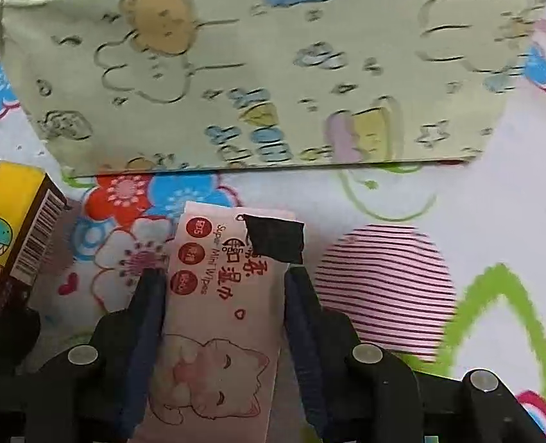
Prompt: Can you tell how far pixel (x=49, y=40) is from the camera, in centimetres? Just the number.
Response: 10

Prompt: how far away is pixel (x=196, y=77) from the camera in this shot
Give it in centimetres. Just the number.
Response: 12

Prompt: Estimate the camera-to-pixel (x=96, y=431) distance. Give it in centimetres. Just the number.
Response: 6

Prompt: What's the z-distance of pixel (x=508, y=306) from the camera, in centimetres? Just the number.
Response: 14

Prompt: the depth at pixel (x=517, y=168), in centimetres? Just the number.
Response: 18

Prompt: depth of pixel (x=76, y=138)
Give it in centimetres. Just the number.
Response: 14

